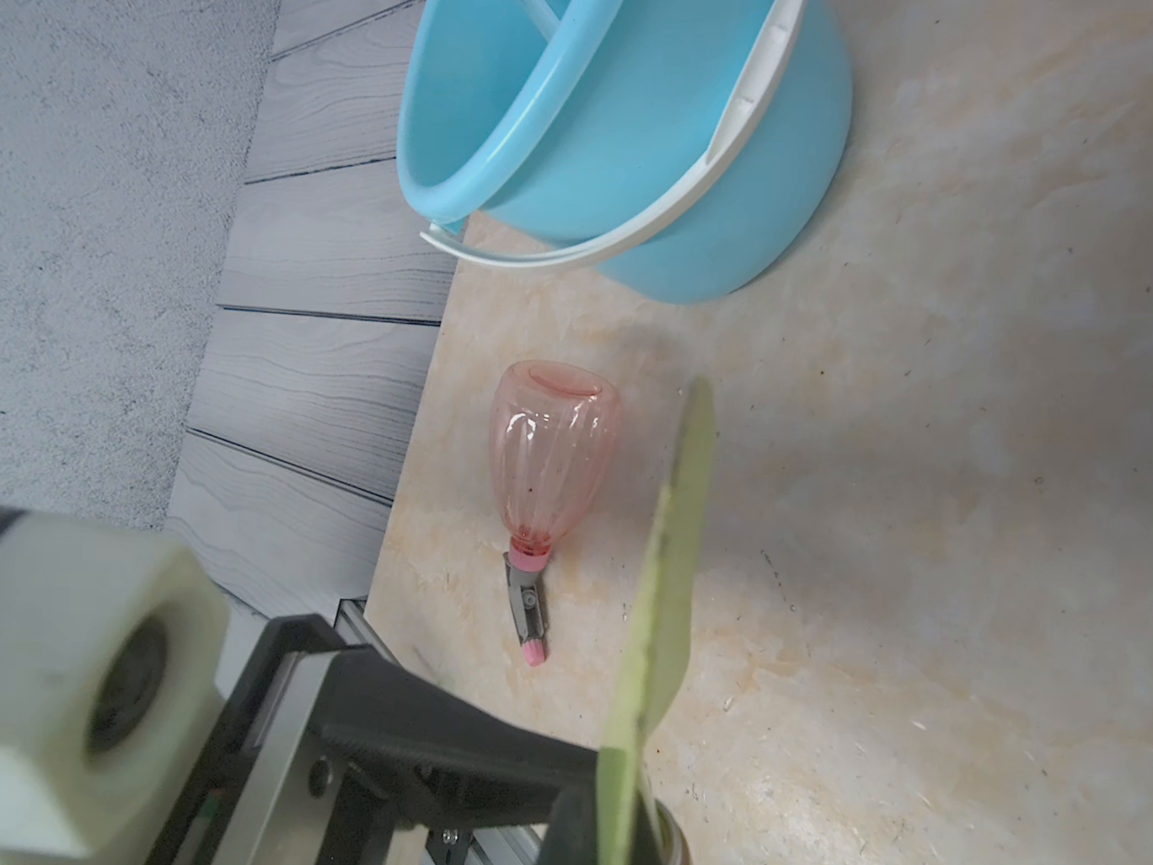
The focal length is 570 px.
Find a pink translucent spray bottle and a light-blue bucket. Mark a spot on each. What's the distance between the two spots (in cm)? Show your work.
Pink translucent spray bottle: at (555, 405), depth ≈ 34.5 cm
Light-blue bucket: at (629, 99), depth ≈ 21.6 cm
Offset across the image ≈ 10.1 cm
Depth offset = 34.5 − 21.6 = 12.9 cm
Distance = √(offset across the image² + depth offset²) = √(10.1² + 12.9²) = 16.4 cm
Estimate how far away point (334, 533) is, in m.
0.687
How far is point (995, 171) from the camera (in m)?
0.246
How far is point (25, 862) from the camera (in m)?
0.071
